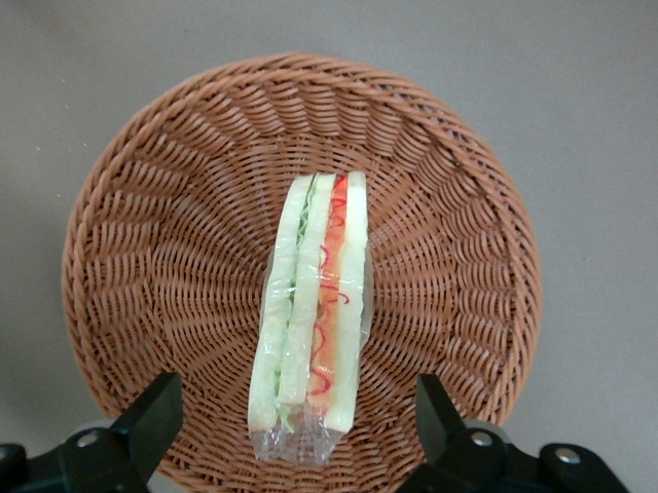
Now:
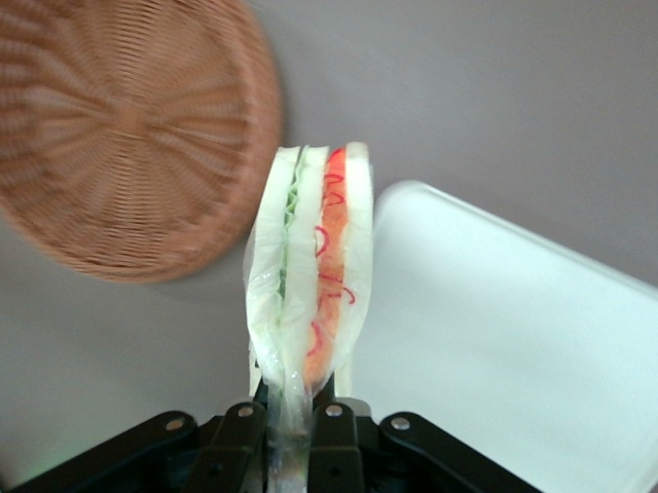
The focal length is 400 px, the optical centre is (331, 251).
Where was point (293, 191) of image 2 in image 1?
moved
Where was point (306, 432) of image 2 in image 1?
moved
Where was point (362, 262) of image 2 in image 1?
moved
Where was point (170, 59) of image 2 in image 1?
[382, 246]
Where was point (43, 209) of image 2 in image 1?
[132, 355]
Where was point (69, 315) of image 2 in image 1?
hidden
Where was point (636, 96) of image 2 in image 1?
out of view
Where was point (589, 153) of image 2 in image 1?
out of view
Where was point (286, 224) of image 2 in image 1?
moved
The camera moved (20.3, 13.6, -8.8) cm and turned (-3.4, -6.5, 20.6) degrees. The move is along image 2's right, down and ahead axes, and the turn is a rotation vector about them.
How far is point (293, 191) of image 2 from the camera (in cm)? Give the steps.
Match in image 1: it moved, so can't triangulate
Depth by eye ≈ 17.1 cm
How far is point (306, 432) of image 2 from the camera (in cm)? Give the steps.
Match in image 1: it moved, so can't triangulate
Depth by eye ≈ 12.9 cm
